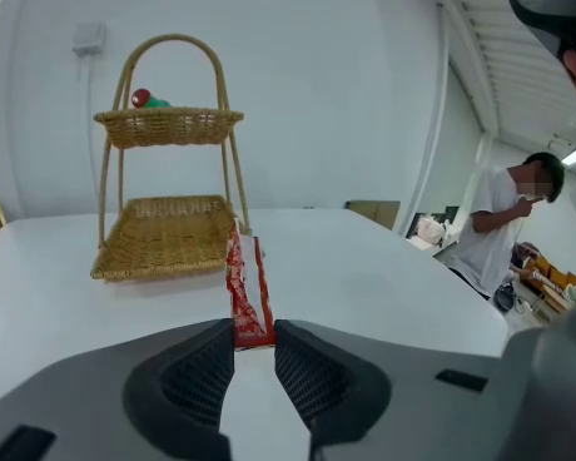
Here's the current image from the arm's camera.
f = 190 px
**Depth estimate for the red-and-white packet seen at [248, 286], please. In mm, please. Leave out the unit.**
118

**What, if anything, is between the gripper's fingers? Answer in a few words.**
A red and white packet

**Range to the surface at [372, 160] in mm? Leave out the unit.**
964

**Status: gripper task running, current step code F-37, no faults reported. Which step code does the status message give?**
The status message gives step code F-37.

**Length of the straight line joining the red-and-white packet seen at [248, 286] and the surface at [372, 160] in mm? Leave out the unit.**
1055

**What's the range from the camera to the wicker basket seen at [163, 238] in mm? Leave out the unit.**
286

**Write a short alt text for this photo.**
Robot gripper at a white table with a two-tier wicker stand

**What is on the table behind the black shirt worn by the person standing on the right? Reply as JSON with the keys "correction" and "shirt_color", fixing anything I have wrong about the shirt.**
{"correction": "The person on the right is wearing a white shirt, not a black one.", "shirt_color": "white"}

